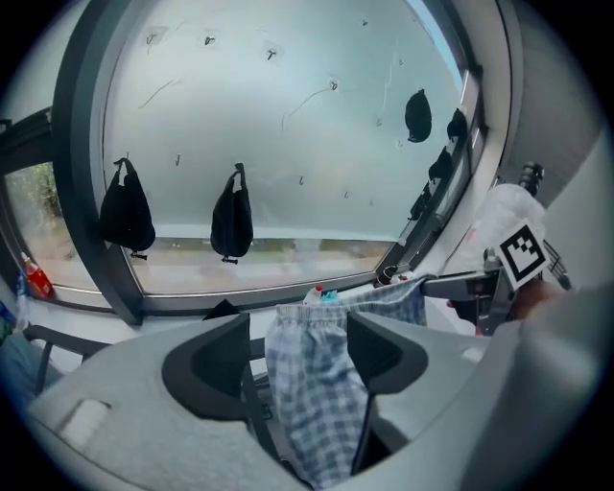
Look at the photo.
direct distance the surface at (200,130)–the surface at (286,259): 0.581 m
the surface at (334,230) range from camera: 0.653 m
nearer the camera, the surface at (263,133) or the surface at (286,259): the surface at (263,133)
viewer distance to the surface at (200,130): 0.245 m
depth reading for the surface at (173,286): 0.475 m
